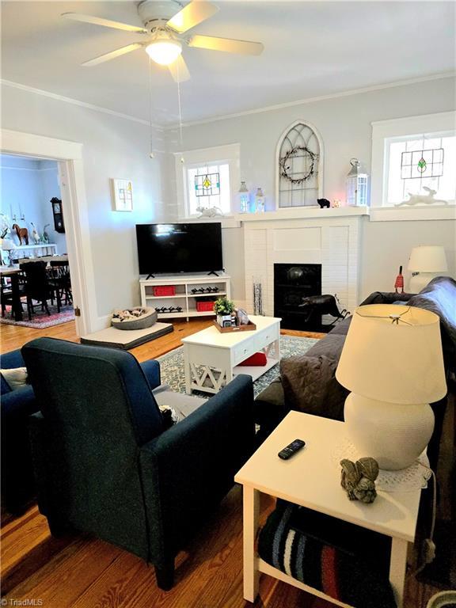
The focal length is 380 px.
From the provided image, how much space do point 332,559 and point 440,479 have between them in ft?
2.21

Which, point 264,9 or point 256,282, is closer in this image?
point 264,9

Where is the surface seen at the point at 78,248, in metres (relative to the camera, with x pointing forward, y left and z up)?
(4.54, 1.80, 0.67)

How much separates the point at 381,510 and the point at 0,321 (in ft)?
19.8

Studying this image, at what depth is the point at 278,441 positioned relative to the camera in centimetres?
143

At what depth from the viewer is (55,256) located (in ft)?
24.5

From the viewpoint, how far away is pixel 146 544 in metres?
1.37

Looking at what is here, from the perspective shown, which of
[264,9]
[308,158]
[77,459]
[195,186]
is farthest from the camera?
[195,186]

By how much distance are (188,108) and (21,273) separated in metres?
3.96

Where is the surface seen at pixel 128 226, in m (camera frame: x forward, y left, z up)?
(5.21, 1.38, 1.08)

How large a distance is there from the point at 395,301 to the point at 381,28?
2.22m

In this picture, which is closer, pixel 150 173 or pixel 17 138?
pixel 17 138

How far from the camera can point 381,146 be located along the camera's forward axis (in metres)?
4.32

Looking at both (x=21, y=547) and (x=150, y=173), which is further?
(x=150, y=173)

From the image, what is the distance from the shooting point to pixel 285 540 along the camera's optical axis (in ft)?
4.04

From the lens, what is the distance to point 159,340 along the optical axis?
450 cm

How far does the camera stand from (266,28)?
110 inches

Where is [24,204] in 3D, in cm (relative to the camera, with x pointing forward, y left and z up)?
(871, 472, 230)

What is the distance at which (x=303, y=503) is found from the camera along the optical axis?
45.0 inches

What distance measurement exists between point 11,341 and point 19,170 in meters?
5.60

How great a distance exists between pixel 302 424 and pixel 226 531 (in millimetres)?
661

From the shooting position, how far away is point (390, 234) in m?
4.41

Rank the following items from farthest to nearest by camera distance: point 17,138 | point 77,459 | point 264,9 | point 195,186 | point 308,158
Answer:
point 195,186
point 308,158
point 17,138
point 264,9
point 77,459
